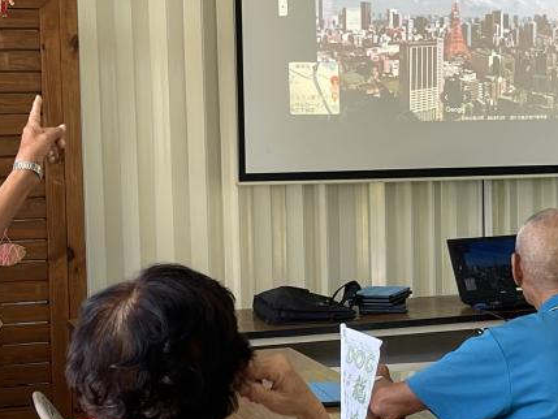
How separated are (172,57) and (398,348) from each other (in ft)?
6.62

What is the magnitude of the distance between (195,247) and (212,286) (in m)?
4.45

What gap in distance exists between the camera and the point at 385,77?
20.3ft

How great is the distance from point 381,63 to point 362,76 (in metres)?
0.14

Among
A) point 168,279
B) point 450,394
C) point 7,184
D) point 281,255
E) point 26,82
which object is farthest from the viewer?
point 281,255

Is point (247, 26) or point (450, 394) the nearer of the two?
point (450, 394)

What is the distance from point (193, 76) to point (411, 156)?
4.18 feet

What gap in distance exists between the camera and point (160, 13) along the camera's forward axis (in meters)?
5.85

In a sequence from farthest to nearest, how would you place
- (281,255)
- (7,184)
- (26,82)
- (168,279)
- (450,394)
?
(281,255)
(26,82)
(7,184)
(450,394)
(168,279)

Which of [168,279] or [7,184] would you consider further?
[7,184]

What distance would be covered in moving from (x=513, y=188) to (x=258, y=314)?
7.84 feet

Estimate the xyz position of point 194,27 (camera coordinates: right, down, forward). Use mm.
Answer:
(-430, -925, 5882)

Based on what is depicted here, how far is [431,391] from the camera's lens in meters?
2.65

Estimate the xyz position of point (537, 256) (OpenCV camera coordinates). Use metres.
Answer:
(0.64, 0.12, 2.78)

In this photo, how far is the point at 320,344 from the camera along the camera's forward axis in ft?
15.8

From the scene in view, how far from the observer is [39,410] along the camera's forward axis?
8.34 ft

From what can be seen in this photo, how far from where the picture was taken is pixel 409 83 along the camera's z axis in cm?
623

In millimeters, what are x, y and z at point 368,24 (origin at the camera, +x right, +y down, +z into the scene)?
(482, -993, 6132)

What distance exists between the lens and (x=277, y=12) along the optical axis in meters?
5.94

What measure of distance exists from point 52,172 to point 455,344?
198 centimetres

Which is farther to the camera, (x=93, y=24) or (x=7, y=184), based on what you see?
(x=93, y=24)

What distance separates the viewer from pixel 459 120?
20.7ft

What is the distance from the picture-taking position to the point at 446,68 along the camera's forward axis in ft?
20.6
